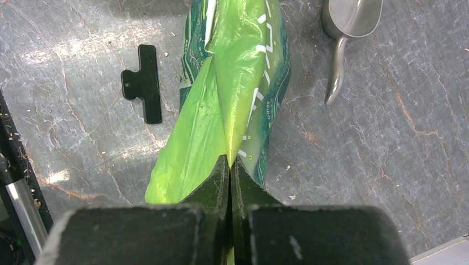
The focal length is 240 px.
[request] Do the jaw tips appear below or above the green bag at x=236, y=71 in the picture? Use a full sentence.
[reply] The jaw tips appear below the green bag at x=236, y=71 in the picture.
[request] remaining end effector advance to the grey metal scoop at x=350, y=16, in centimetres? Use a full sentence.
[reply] Only counting the approach direction, the grey metal scoop at x=350, y=16 is forward of the fingertip plane by 27.7 cm.
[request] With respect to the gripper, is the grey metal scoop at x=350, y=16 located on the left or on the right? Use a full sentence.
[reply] Compared with the jaws, the grey metal scoop at x=350, y=16 is off to the right.
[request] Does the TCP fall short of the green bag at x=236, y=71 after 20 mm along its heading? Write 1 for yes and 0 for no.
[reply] 1
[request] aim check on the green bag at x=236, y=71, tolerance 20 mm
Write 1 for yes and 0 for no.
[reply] 0
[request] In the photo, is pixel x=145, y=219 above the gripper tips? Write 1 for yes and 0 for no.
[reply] 0.
